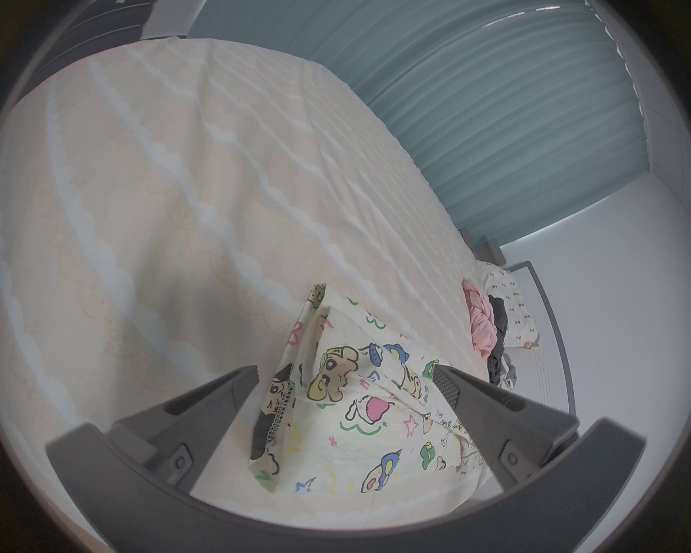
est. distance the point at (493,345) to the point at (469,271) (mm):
458
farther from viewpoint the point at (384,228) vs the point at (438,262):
point at (438,262)
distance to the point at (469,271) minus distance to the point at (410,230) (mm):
473
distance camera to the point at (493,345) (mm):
532
